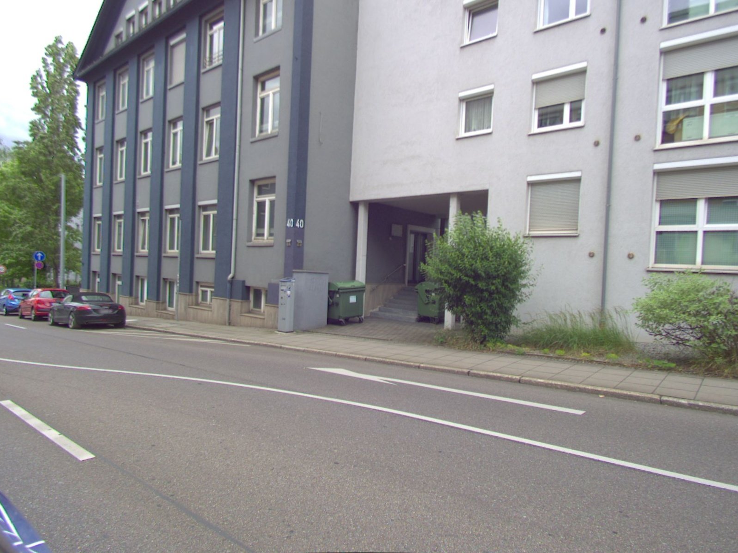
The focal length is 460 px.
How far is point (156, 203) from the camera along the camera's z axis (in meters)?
21.2

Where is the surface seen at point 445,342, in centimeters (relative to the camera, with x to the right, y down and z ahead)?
(194, 161, 1164)

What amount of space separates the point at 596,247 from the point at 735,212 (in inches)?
109

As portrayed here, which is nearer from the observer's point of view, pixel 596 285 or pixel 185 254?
pixel 596 285

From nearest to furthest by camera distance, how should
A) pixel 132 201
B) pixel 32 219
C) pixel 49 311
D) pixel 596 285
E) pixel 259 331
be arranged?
1. pixel 596 285
2. pixel 259 331
3. pixel 49 311
4. pixel 132 201
5. pixel 32 219

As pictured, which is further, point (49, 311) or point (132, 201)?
point (132, 201)

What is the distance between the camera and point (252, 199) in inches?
670

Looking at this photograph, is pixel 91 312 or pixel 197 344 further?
pixel 91 312

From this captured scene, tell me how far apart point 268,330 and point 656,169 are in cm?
1185

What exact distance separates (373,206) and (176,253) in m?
9.39

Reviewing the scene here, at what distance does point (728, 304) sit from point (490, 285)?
422 centimetres

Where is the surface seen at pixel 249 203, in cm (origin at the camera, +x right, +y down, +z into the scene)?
(-443, -262, 1691)

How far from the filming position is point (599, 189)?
37.7 feet

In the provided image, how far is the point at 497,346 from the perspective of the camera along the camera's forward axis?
422 inches

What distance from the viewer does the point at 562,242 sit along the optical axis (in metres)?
12.1

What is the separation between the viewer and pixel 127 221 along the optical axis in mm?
23335

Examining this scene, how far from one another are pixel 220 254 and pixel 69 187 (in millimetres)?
25211

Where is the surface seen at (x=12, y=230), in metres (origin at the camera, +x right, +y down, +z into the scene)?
(-27.90, -3.50, 35.61)

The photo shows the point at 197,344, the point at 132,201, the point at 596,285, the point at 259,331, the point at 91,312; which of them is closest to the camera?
the point at 596,285

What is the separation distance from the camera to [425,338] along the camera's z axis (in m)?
12.7

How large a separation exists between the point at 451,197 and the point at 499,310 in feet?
16.5

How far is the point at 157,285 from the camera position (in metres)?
21.2

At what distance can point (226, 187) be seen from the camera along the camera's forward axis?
17.5 metres
